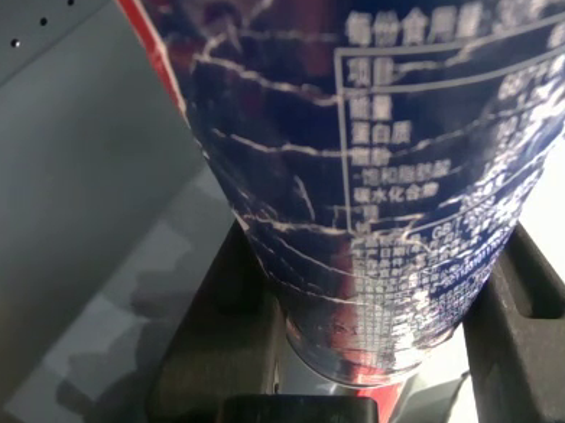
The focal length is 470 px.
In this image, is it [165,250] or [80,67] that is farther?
[80,67]

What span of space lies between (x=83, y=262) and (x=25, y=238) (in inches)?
1.44

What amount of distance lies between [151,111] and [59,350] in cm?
15.4

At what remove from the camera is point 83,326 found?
0.815ft

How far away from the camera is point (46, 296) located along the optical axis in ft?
0.841

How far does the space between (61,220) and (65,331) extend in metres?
0.065

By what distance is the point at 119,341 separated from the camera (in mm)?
245

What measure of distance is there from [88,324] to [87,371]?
23 mm

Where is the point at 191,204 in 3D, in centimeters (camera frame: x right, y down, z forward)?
(-5.2, -0.5, 28.1)

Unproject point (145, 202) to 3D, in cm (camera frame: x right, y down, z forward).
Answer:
(-7.8, -0.6, 28.3)

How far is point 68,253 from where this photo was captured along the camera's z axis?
0.269 meters

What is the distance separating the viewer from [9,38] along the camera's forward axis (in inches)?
12.60

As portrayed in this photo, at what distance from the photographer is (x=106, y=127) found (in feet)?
1.019

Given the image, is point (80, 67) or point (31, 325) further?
point (80, 67)

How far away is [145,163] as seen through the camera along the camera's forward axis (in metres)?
0.296

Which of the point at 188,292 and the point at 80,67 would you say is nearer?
the point at 188,292

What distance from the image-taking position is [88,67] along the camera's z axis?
1.109 ft
